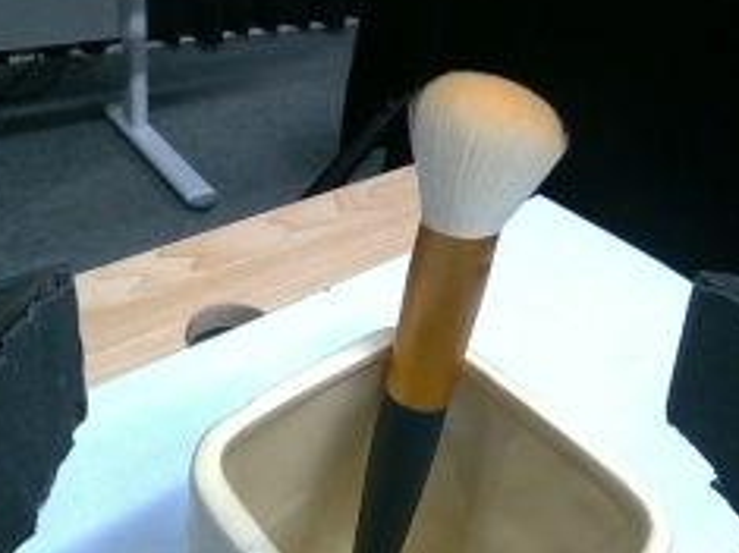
what's the gap in depth from point [643, 102] to point [95, 230]
Answer: Along the optical axis, point [95, 230] is offset behind point [643, 102] by 40.1cm.
Report the depth value at point [580, 394].
Answer: In camera coordinates, point [580, 394] has a depth of 34.0cm.
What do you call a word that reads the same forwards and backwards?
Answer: A palindrome
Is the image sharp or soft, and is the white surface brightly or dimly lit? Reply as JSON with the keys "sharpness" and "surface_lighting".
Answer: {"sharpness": "soft", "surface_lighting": "bright"}
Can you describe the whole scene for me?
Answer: A makeup brush with pale bristles, an orange-brown collar and a black handle stands in a cream container with rounded corners. The container is on a white surface, with a strip of light wood behind it and dark gripper fingers at both sides. A grey floor, a metal leg and a black area fill the background.
does the camera sit more than 100cm from point [737, 48]
Yes or no?
Answer: No.
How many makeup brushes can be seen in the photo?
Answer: There is one makeup brush.
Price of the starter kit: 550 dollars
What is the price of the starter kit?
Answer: 550 dollars
what is distance of the black-handled makeup brush at [432, 375] to the camera
Answer: The black-handled makeup brush at [432, 375] sits 16.5cm from the camera.
